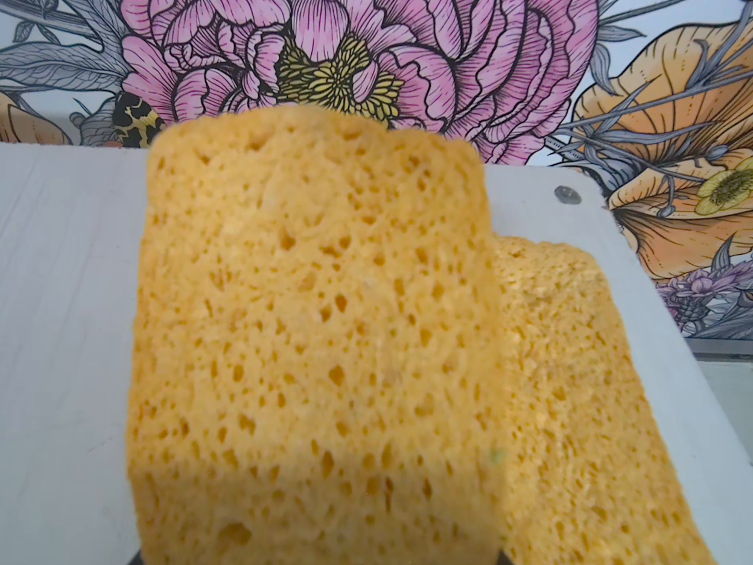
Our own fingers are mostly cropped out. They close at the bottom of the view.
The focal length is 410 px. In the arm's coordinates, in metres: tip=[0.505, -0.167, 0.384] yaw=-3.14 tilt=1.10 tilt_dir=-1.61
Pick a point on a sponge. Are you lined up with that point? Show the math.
Sponge: at (317, 435)
Spot straight below the gripper: (317, 530)
Offset right in the image ~ -0.003 m
Offset up in the image ~ 0.008 m
Image right, in the arm's axes = (cos(yaw), sin(yaw)) = (cos(-3.14), sin(-3.14)) = (-1.000, -0.002)
Image up, in the arm's axes = (-sin(yaw), cos(yaw)) = (0.002, -1.000)
Move = offset right * image right + offset up * image up = -0.003 * (-1.000, -0.002) + 0.008 * (0.002, -1.000) = (0.003, -0.008) m
Target = tip + move = (0.505, -0.167) + (0.003, -0.008) = (0.508, -0.175) m
Length of the move = sqrt(0.003**2 + (-0.008)**2) = 0.009 m
Lined up (within 0.02 m)? 0.009 < 0.02, so yes
